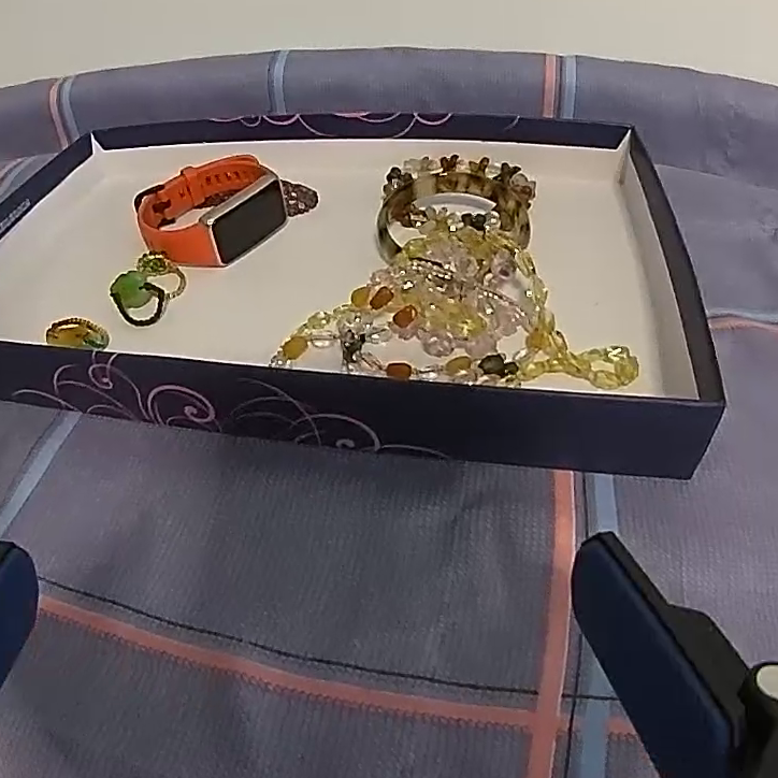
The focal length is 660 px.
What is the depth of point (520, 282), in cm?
22.0
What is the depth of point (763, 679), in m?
0.060
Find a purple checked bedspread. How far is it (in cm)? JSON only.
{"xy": [306, 747], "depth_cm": 12.8}
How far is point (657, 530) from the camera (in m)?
0.154
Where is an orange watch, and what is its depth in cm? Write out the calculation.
Position in the image: (241, 199)
Opposite edges: (142, 235), (283, 193)
Apparent size = sqrt((283 - 142)^2 + (235 - 193)^2) = 147 px
True size: about 6.3 cm
Depth = focal length * true size / apparent size = 660 * 6.3 / 147 = 28.3 cm
